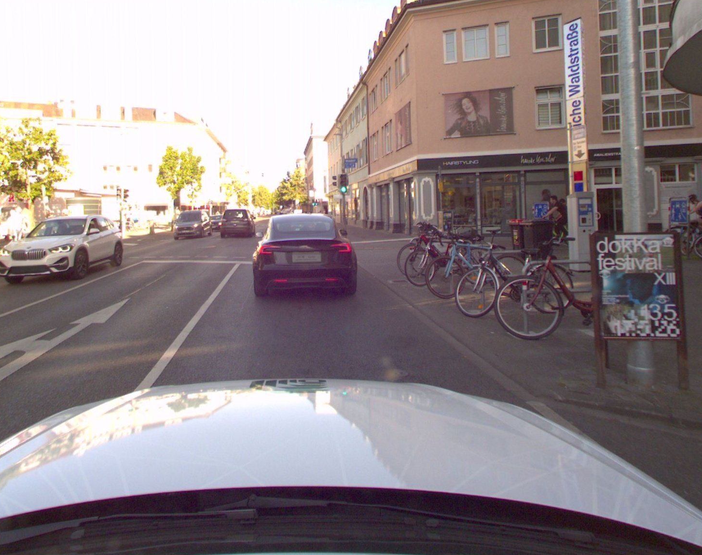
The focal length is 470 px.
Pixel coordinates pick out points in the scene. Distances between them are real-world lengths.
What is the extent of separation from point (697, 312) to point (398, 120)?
822 inches

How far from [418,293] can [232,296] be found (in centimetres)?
326

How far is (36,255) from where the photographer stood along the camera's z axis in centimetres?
1013

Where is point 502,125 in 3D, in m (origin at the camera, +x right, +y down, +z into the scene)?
(6.74, -6.91, 21.86)

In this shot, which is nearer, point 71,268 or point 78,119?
point 71,268

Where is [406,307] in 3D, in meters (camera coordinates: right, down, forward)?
(0.78, 0.42, 7.64)

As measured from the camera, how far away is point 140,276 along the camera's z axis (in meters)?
11.0

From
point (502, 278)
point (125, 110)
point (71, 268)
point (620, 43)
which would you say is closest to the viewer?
point (620, 43)

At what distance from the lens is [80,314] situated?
6.79 m

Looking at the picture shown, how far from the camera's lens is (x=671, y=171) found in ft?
78.8

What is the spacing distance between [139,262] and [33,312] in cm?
728

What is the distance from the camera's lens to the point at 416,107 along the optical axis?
22.5m

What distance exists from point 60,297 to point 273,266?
4338 mm

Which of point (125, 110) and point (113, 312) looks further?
point (125, 110)

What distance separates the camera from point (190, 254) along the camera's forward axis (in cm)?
1594

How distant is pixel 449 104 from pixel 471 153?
101 inches

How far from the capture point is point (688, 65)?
26.6 feet

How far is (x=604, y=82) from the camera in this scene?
21.0m

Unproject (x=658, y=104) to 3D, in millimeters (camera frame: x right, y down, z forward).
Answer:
(12741, -7333, 21009)

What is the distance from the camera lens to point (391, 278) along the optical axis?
33.8 ft

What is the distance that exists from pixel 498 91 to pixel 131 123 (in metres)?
65.7

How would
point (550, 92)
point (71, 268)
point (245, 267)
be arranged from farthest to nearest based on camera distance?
point (550, 92)
point (245, 267)
point (71, 268)
